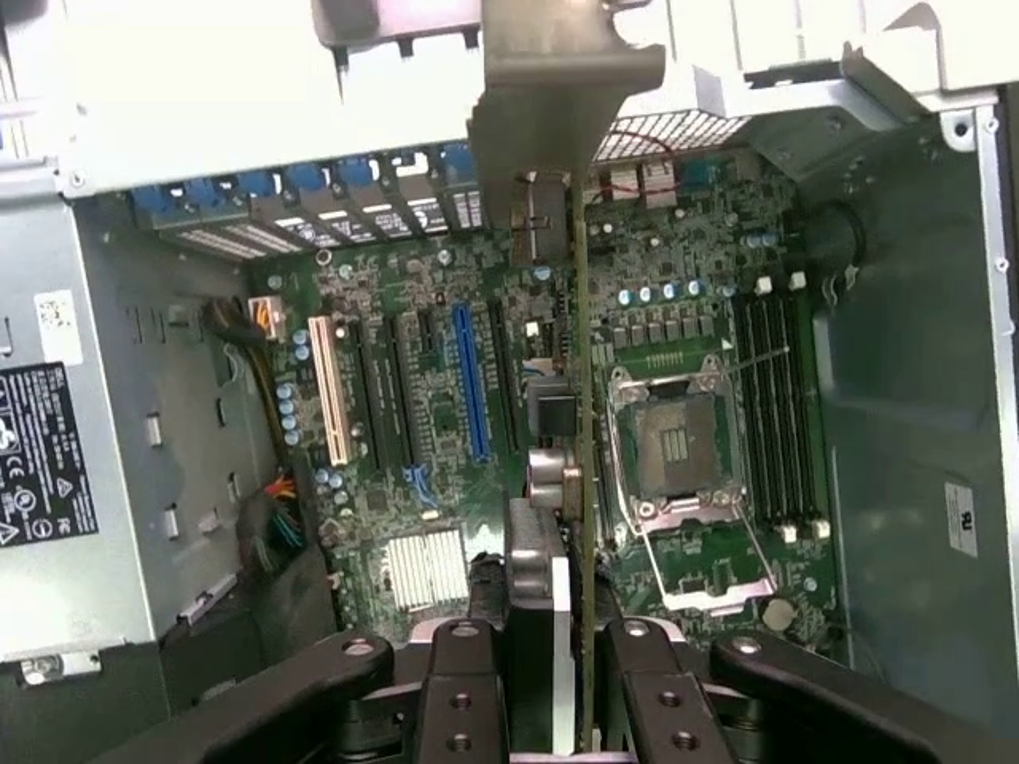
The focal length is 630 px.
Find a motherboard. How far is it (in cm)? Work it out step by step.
Location: (425, 357)
Edge pixels: (312, 464), (816, 390)
Size in the image = sqrt((816 - 312)^2 + (464 - 390)^2) = 509 px
Physical size ≈ 30.6 cm
Distance from the camera = focal length * physical size / size in the image = 630 * 30.6 / 509 = 37.9 cm
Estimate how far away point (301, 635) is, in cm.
30.9
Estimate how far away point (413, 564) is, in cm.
37.5
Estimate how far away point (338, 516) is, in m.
0.377
